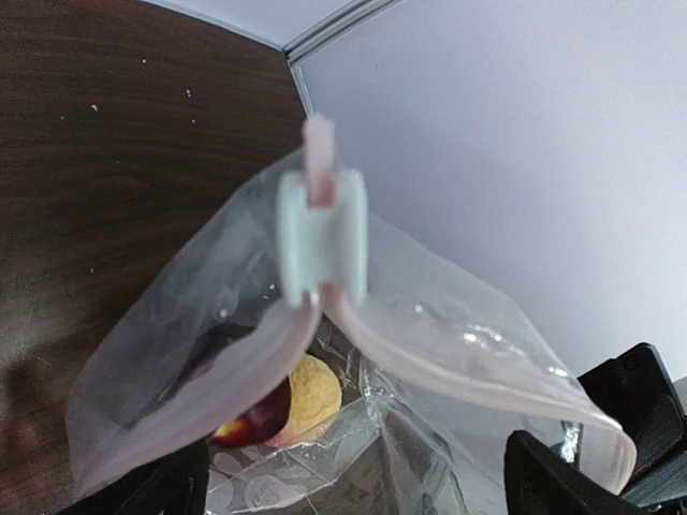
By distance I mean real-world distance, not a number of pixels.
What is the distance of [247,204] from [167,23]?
0.238 metres

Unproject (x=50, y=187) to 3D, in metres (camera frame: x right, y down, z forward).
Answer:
(-0.206, -0.055, 0.183)

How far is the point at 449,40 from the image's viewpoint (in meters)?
0.447

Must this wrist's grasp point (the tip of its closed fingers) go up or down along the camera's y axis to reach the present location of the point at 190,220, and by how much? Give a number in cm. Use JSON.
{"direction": "up", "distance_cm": 9.4}

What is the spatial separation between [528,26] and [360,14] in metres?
0.259

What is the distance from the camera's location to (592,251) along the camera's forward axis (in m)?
0.411

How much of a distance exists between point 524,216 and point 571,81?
0.205 m

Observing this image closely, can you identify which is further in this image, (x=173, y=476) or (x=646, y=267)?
(x=646, y=267)

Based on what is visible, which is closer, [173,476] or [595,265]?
[173,476]

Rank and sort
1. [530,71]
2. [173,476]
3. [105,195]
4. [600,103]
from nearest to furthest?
[173,476], [105,195], [600,103], [530,71]

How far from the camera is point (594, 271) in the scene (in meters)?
0.414

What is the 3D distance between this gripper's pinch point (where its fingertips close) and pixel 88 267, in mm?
215

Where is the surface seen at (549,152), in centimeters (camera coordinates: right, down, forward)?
(26.3, -15.4, 41.8)

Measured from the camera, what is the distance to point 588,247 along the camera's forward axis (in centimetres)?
41.3

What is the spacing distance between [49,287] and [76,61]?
0.634ft

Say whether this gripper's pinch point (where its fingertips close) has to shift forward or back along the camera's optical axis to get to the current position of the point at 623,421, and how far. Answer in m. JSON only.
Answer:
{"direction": "forward", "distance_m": 0.019}

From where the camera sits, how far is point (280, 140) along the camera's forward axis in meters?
0.430

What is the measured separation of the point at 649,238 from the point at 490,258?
0.770 feet

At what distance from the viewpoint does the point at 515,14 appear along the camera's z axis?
0.395 m

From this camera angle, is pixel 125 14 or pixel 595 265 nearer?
pixel 125 14

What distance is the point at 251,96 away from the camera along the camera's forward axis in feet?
1.322

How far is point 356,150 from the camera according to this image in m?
0.534

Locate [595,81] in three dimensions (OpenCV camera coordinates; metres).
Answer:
(0.328, -0.253, 0.368)

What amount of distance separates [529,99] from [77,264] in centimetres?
53.0

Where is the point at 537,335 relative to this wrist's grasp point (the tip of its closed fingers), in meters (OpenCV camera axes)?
(0.257, 0.041, 0.362)

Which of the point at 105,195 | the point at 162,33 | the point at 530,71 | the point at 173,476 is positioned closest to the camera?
the point at 173,476

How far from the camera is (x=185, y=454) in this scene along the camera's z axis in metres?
0.080
